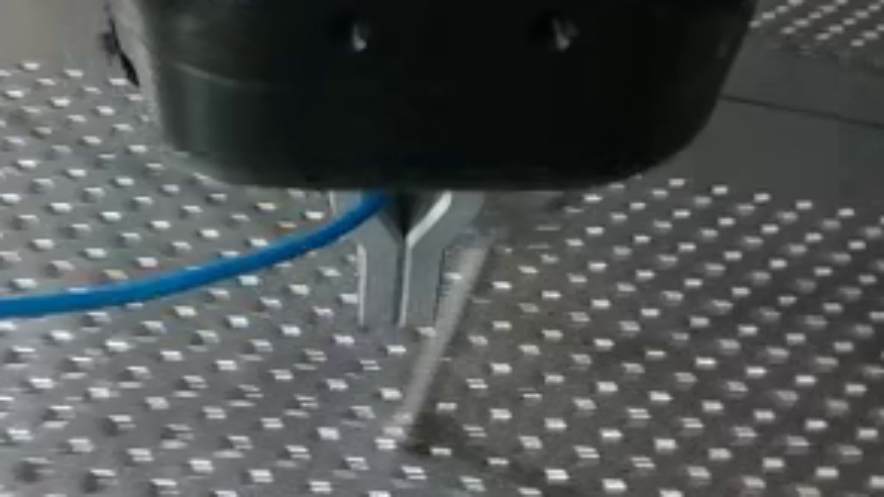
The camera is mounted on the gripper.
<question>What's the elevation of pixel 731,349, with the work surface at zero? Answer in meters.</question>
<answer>0.000 m.</answer>
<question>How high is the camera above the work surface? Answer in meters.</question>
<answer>0.280 m.</answer>
